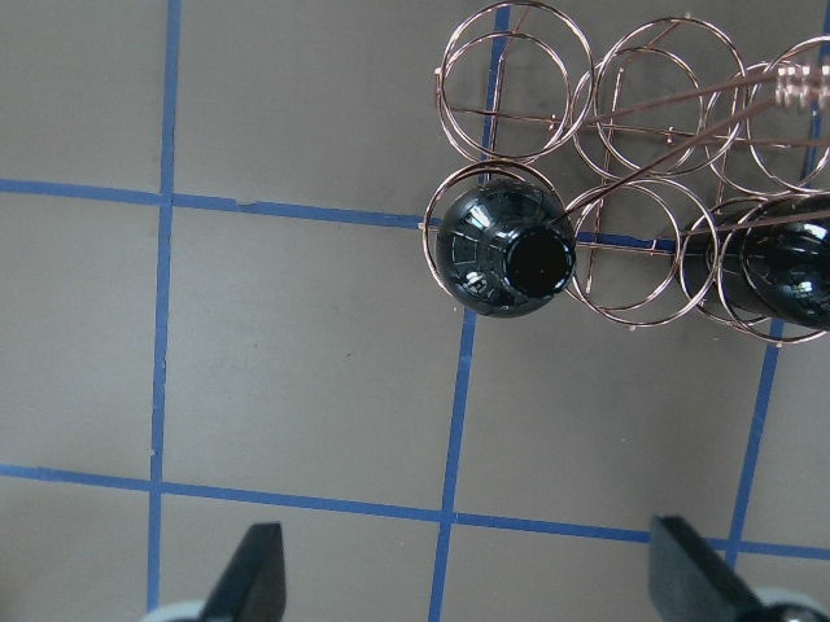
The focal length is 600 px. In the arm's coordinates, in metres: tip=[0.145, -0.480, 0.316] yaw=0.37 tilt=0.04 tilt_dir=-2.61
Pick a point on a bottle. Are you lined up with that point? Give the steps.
Bottle: pixel (506, 245)
Where the gripper would land: (450, 344)
Gap right in the picture ≈ 0.019 m
Gap up in the picture ≈ 0.075 m
Picture right, in the arm's axes = (cos(yaw), sin(yaw)) = (cos(0.37), sin(0.37)) = (0.932, 0.362)
Picture up, in the arm's axes = (-sin(yaw), cos(yaw)) = (-0.362, 0.932)
Move = gap right × picture right + gap up × picture up = 0.019 × (0.932, 0.362) + 0.075 × (-0.362, 0.932) = (-0.009, 0.077) m
New position = tip + move = (0.145, -0.480) + (-0.009, 0.077) = (0.136, -0.403) m
Length of the move = √((-0.009)² + 0.077²) = 0.078 m
Lined up (within 0.02 m)? 0.078 ≥ 0.02, so no
